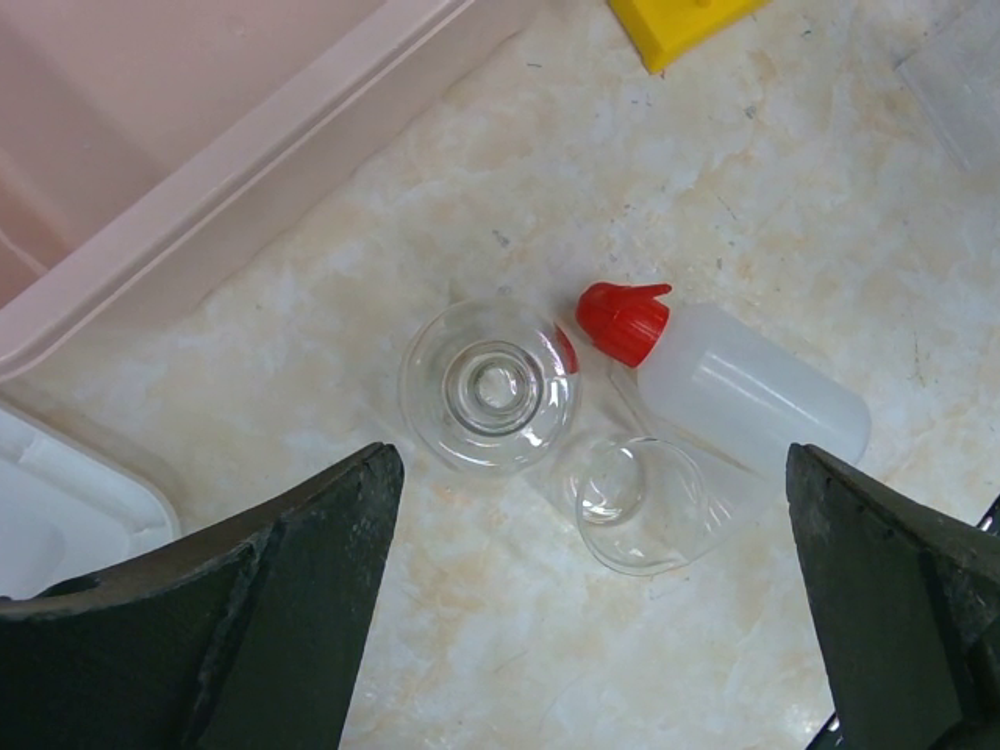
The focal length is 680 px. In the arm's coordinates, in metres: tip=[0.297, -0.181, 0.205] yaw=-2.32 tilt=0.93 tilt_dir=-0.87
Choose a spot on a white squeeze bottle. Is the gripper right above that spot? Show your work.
White squeeze bottle: pixel (724, 383)
Where the gripper would land: (530, 433)
Error right in the image ≈ 0.087 m
Error up in the image ≈ 0.024 m
Image right, in the arm's axes = (cos(yaw), sin(yaw)) = (cos(-2.32), sin(-2.32)) = (-0.681, -0.732)
Image up, in the arm's axes = (-sin(yaw), cos(yaw)) = (0.732, -0.681)
Move = error right * image right + error up * image up = 0.087 * (-0.681, -0.732) + 0.024 * (0.732, -0.681) = (-0.042, -0.080) m
New position = tip + move = (0.297, -0.181) + (-0.042, -0.080) = (0.255, -0.261) m
Length of the move = sqrt((-0.042)^2 + (-0.080)^2) = 0.090 m
Lined up (within 0.02 m)? 0.090 >= 0.02, so no
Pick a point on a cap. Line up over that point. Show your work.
Cap: pixel (622, 316)
Where the gripper would land: (530, 433)
Error right in the image ≈ 0.039 m
Error up in the image ≈ 0.054 m
Image right, in the arm's axes = (cos(yaw), sin(yaw)) = (cos(-2.32), sin(-2.32)) = (-0.681, -0.732)
Image up, in the arm's axes = (-sin(yaw), cos(yaw)) = (0.732, -0.681)
Move = error right * image right + error up * image up = 0.039 * (-0.681, -0.732) + 0.054 * (0.732, -0.681) = (0.013, -0.065) m
New position = tip + move = (0.297, -0.181) + (0.013, -0.065) = (0.310, -0.246) m
Length of the move = sqrt(0.013^2 + (-0.065)^2) = 0.066 m
Lined up before the move (within 0.02 m)? 0.066 >= 0.02, so no
